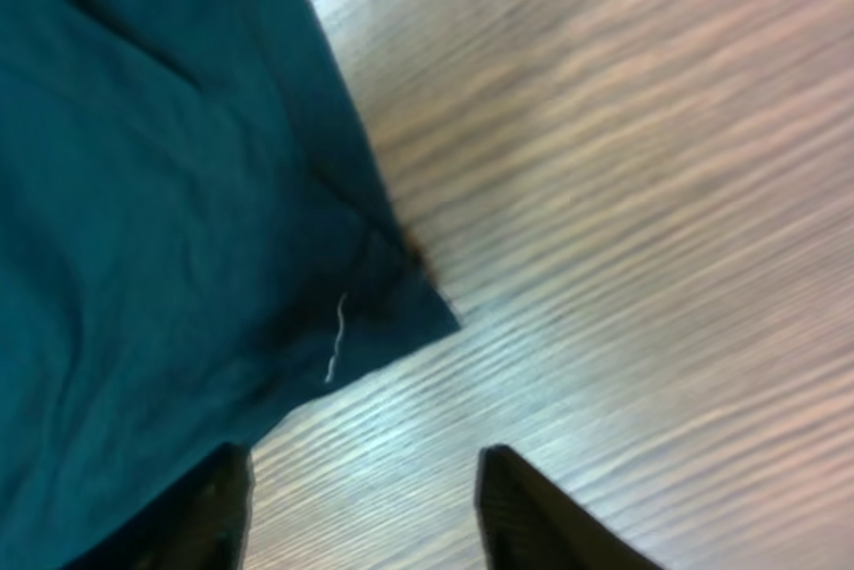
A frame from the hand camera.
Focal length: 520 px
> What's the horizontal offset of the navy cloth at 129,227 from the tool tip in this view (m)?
left by 0.079 m
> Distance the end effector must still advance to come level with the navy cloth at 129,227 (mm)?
92 mm
